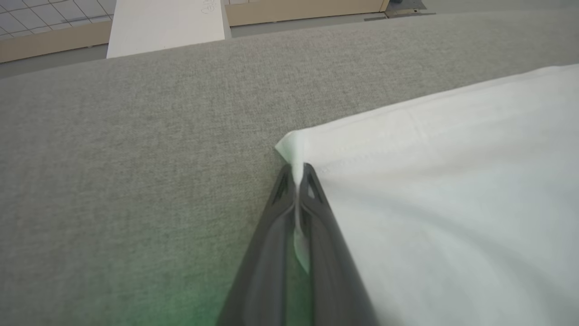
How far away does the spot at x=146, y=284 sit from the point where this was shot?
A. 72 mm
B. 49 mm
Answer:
A.
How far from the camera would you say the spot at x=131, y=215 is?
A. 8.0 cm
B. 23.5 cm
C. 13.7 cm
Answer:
A.
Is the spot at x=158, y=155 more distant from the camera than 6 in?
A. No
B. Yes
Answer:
A.
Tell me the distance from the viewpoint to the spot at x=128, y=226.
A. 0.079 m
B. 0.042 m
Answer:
A.
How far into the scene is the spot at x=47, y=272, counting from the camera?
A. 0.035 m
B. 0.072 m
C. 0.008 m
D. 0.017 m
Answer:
B.
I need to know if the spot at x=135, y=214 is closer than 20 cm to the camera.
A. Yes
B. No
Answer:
A.
